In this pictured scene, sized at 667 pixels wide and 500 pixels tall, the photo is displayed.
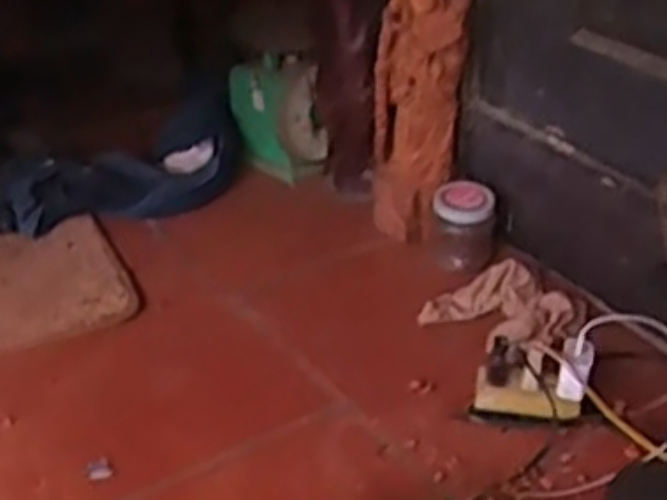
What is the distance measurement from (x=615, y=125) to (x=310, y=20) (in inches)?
14.77

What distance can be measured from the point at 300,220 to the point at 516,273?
295 mm

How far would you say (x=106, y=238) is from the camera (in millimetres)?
1322

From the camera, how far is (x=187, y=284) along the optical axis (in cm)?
123.8

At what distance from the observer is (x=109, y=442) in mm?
1028

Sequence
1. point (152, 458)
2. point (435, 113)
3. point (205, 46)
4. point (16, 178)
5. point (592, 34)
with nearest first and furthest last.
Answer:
1. point (152, 458)
2. point (592, 34)
3. point (435, 113)
4. point (16, 178)
5. point (205, 46)

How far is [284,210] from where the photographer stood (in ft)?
4.517

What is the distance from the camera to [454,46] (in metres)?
1.179

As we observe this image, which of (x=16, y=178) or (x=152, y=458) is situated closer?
(x=152, y=458)

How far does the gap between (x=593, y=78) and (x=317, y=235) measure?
0.382 m

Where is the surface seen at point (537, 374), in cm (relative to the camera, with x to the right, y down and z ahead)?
(19.1, 11.6, 102.5)

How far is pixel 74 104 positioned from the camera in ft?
5.401

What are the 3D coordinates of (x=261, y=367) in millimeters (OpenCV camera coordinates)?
(-72, 117, 1101)

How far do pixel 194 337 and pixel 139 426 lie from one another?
0.436 feet

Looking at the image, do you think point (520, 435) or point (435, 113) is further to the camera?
point (435, 113)

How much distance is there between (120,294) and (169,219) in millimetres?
170

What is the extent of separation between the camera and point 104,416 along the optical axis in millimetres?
1057

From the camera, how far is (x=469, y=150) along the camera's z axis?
1284 mm

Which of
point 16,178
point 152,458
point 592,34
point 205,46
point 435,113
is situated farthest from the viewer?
point 205,46

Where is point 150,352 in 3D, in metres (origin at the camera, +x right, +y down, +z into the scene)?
(-0.187, 0.105, 1.128)

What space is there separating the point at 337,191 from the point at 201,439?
477mm

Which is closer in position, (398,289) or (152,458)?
(152,458)

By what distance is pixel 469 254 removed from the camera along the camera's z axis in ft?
4.066
